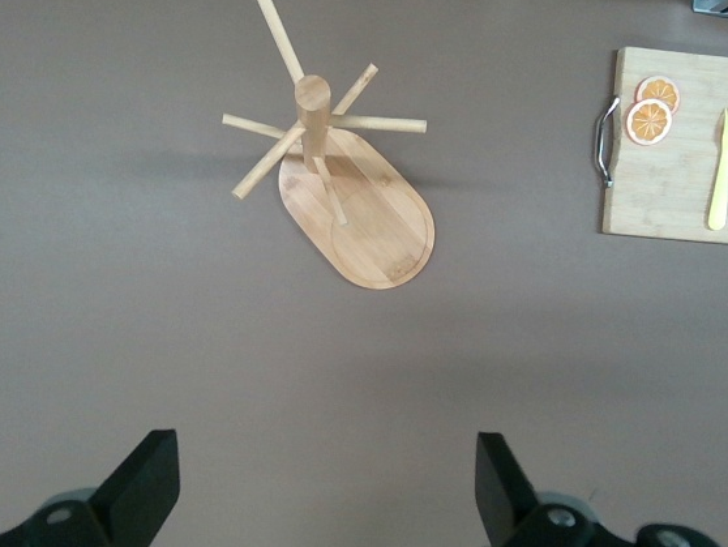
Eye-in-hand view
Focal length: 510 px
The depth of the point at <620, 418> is 0.677 m.
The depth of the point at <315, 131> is 0.379 m.
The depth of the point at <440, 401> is 0.652 m.
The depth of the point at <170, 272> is 0.612 m.
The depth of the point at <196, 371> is 0.622 m.
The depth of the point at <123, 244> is 0.605 m.
